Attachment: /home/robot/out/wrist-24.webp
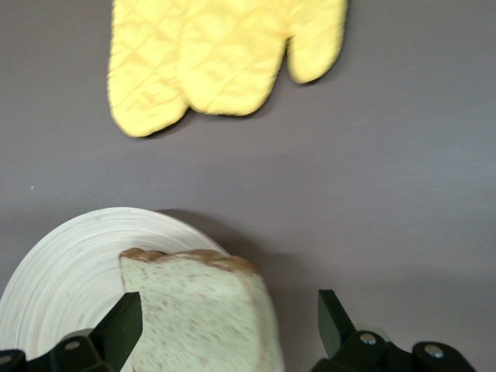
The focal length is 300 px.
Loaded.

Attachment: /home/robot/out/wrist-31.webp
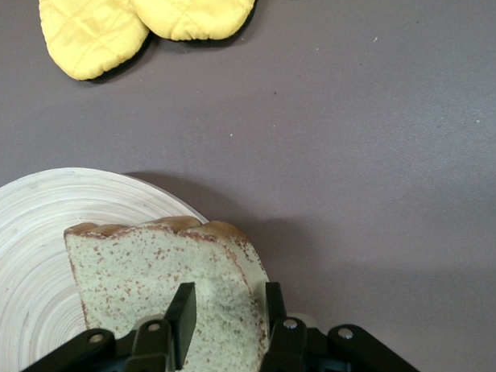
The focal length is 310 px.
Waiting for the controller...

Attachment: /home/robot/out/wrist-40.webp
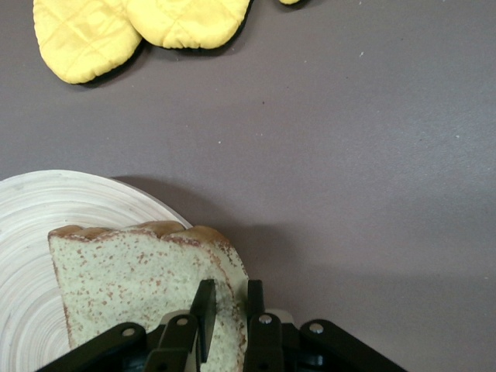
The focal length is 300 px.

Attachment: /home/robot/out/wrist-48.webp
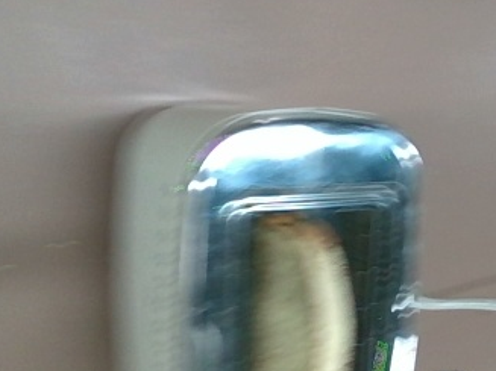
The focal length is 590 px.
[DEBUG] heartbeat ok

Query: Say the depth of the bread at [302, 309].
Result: Approximately 31.3 cm
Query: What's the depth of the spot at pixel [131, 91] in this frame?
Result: Approximately 46.2 cm
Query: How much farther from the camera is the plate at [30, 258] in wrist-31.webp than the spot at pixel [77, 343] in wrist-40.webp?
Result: 3.7 cm
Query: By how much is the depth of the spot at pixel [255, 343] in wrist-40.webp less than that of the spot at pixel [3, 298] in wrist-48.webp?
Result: 34.8 cm
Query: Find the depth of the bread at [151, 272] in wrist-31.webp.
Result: Approximately 18.4 cm
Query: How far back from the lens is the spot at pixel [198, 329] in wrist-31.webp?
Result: Approximately 17.6 cm
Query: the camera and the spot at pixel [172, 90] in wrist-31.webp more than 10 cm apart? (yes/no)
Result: Yes
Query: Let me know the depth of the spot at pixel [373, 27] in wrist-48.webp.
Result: Approximately 54.5 cm
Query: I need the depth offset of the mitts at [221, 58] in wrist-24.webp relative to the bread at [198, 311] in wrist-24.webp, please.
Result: Approximately 4.3 cm
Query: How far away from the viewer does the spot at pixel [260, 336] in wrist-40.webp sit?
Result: Approximately 10.6 cm
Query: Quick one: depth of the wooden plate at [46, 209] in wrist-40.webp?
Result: Approximately 21.2 cm
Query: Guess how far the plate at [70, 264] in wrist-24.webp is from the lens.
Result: Approximately 29.5 cm
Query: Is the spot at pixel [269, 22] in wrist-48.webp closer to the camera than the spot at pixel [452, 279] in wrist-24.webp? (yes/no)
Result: No
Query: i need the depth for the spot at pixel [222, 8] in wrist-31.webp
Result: Approximately 21.3 cm
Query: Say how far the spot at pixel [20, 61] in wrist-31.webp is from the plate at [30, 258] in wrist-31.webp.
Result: Approximately 17.2 cm
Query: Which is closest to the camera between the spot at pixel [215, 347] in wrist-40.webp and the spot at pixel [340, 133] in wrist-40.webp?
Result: The spot at pixel [215, 347] in wrist-40.webp
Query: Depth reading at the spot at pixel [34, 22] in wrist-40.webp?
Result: Approximately 24.1 cm
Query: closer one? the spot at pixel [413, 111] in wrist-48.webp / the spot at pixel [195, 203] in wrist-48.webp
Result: The spot at pixel [195, 203] in wrist-48.webp
